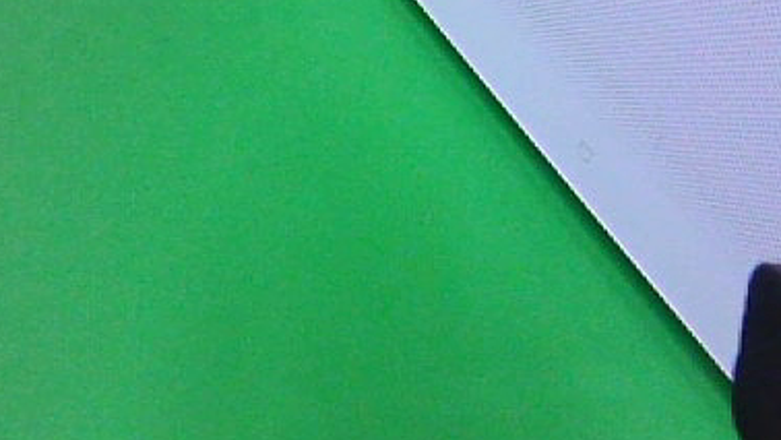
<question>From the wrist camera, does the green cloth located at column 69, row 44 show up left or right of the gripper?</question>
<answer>Left</answer>
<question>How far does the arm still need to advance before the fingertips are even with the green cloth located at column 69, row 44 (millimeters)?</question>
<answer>343 millimeters</answer>
